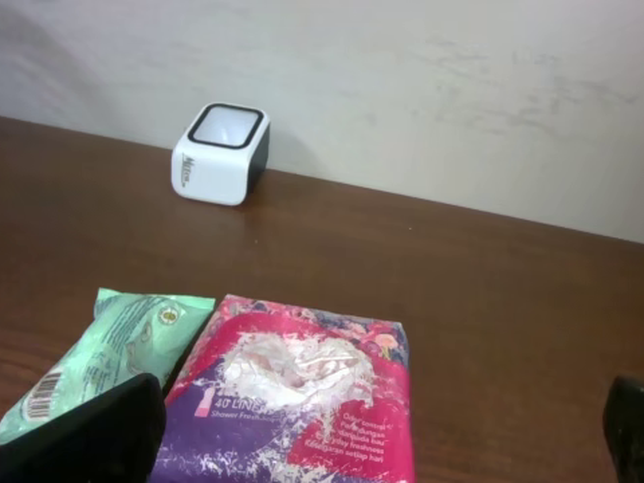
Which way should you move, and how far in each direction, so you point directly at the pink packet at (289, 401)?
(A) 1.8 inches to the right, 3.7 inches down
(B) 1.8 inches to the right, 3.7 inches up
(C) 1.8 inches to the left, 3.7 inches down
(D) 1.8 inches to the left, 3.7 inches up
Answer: (C)
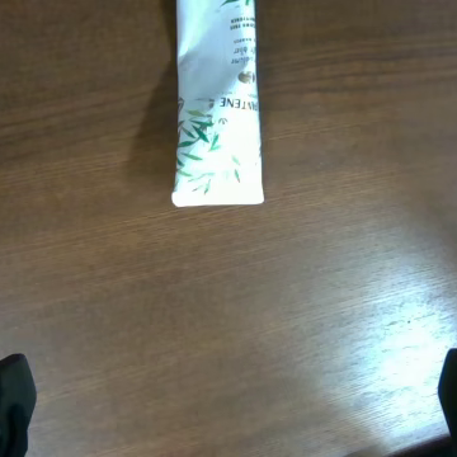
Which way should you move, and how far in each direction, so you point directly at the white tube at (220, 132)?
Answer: 0.5 inches to the left, 0.5 inches up
